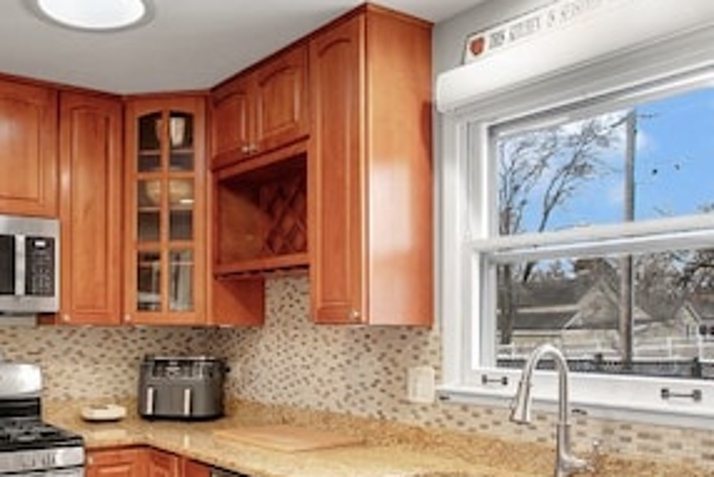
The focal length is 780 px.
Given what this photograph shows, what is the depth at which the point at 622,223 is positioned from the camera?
2376 mm

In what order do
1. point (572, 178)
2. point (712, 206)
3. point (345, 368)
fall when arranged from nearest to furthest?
point (712, 206)
point (572, 178)
point (345, 368)

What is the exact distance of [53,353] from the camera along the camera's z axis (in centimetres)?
353

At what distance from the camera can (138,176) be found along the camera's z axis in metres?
3.53

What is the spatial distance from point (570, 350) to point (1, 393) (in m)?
2.39

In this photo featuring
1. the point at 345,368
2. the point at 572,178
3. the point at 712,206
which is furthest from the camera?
the point at 345,368

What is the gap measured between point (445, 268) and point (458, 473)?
730 mm

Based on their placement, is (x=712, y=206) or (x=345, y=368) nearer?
(x=712, y=206)

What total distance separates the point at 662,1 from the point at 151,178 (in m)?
2.24

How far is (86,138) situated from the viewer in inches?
136

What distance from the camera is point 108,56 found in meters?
3.05

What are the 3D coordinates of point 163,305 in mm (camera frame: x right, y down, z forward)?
(-892, 312, 3469)

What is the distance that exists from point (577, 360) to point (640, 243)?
0.41 meters

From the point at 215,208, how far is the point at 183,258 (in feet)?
0.91

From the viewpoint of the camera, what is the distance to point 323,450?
107 inches

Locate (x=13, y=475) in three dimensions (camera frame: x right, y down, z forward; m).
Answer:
(-1.27, 0.87, 2.67)

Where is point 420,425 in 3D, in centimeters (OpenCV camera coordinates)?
(22, 68, 277)

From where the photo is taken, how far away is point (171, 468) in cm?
292

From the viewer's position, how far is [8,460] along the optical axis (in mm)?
2674

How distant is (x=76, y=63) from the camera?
3.12 metres

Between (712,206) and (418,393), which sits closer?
(712,206)

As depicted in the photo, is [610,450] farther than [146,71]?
No

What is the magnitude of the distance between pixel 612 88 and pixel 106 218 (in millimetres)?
2175
